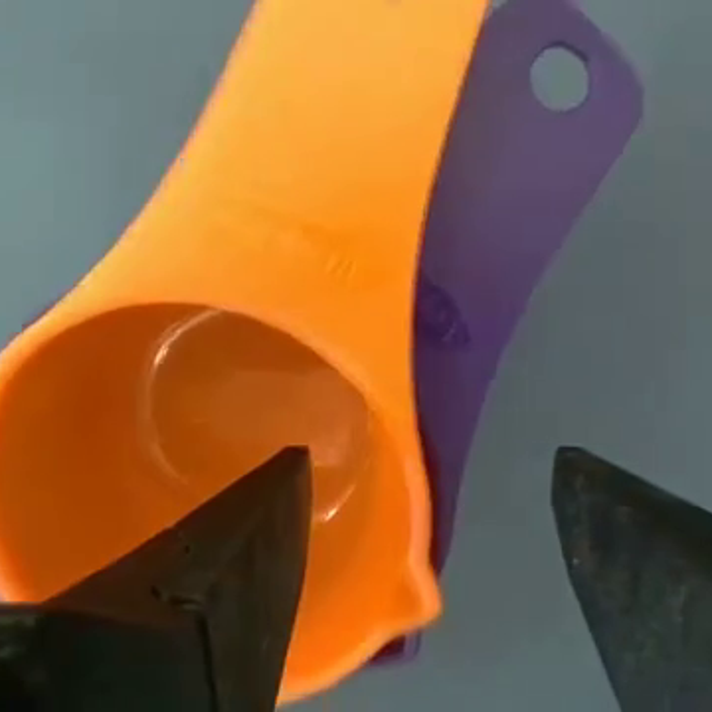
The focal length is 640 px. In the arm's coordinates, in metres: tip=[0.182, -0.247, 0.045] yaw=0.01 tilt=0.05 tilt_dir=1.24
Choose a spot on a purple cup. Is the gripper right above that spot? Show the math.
Purple cup: pixel (499, 218)
Going straight down, the gripper lands at: (409, 356)
Offset right in the image ~ 0.022 m
Offset up in the image ~ 0.037 m
Image right, in the arm's axes = (cos(yaw), sin(yaw)) = (cos(0.01), sin(0.01)) = (1.000, 0.010)
Image up, in the arm's axes = (-sin(yaw), cos(yaw)) = (-0.010, 1.000)
Move = offset right * image right + offset up * image up = 0.022 * (1.000, 0.010) + 0.037 * (-0.010, 1.000) = (0.022, 0.037) m
Target = tip + move = (0.182, -0.247) + (0.022, 0.037) = (0.204, -0.210) m
Length of the move = sqrt(0.022**2 + 0.037**2) = 0.043 m
Lined up (within 0.02 m)? 0.043 >= 0.02, so no
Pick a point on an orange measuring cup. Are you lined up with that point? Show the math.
Orange measuring cup: pixel (202, 428)
Going straight down, the gripper lands at: (409, 356)
Offset right in the image ~ -0.052 m
Offset up in the image ~ -0.010 m
Image right, in the arm's axes = (cos(yaw), sin(yaw)) = (cos(0.01), sin(0.01)) = (1.000, 0.010)
Image up, in the arm's axes = (-sin(yaw), cos(yaw)) = (-0.010, 1.000)
Move = offset right * image right + offset up * image up = -0.052 * (1.000, 0.010) + (-0.010) * (-0.010, 1.000) = (-0.052, -0.011) m
Target = tip + move = (0.182, -0.247) + (-0.052, -0.011) = (0.130, -0.258) m
Length of the move = sqrt((-0.052)**2 + (-0.011)**2) = 0.053 m
Lined up (within 0.02 m)? 0.053 >= 0.02, so no
